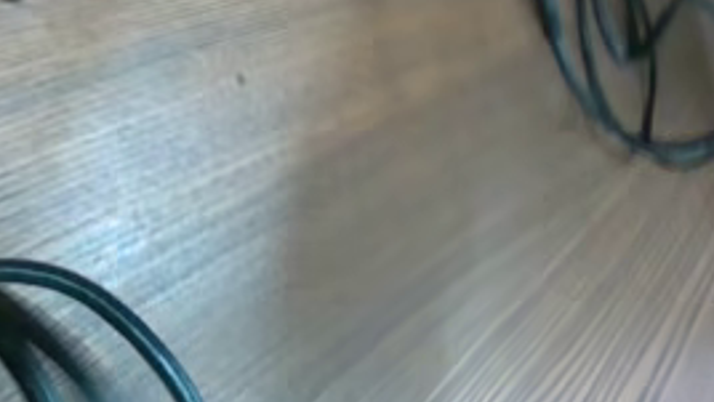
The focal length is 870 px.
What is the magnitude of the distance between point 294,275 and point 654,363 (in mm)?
383

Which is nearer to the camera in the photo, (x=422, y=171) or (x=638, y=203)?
(x=422, y=171)

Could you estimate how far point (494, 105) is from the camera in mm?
489

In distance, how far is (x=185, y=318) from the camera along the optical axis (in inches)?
10.72

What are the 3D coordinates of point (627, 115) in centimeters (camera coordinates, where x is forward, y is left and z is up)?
(66.6, -18.8, 5.9)

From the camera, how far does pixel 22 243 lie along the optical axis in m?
0.228

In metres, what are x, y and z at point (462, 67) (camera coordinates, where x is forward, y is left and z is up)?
(0.468, -0.051, 0.068)

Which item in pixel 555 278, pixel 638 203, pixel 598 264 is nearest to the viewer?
pixel 555 278

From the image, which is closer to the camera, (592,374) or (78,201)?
(78,201)

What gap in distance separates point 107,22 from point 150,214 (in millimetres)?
62

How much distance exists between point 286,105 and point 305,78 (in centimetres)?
1.9

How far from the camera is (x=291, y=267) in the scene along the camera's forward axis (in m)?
0.323

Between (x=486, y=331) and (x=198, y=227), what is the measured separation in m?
0.198

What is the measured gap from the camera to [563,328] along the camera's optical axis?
1.675ft

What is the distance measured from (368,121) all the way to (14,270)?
0.196 metres

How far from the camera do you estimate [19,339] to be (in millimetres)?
221

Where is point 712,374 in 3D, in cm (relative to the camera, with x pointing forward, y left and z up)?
(72.4, -27.4, -13.8)

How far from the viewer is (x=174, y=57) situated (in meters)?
0.293

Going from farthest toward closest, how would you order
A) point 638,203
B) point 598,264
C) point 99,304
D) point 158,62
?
1. point 638,203
2. point 598,264
3. point 158,62
4. point 99,304

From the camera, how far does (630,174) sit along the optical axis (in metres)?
0.649

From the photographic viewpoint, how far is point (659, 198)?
69.5 cm

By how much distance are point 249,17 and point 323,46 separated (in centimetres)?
4.6

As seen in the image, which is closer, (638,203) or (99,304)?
(99,304)
